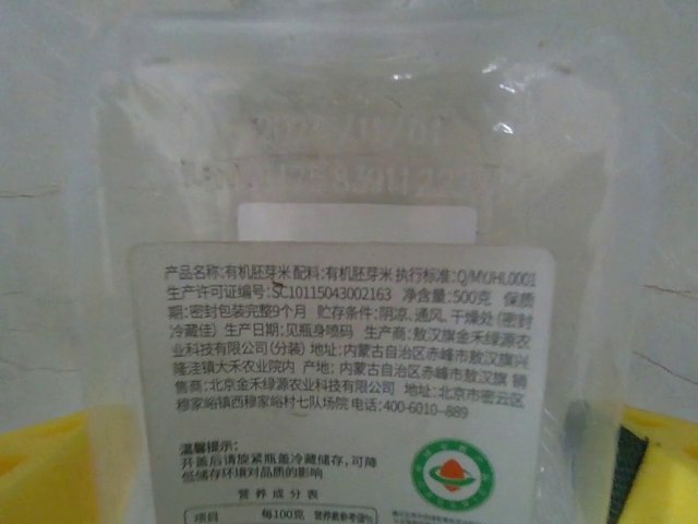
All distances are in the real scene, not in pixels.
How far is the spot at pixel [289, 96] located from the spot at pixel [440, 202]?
45 mm
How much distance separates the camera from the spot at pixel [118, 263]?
115 mm
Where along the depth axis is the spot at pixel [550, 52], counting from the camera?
99 mm
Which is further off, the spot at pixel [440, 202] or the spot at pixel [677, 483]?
the spot at pixel [440, 202]
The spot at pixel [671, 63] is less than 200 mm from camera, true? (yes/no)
yes
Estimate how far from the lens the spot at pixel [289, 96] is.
104 mm
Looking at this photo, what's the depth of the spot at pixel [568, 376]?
114 mm
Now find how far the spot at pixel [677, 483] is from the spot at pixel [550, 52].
89 mm
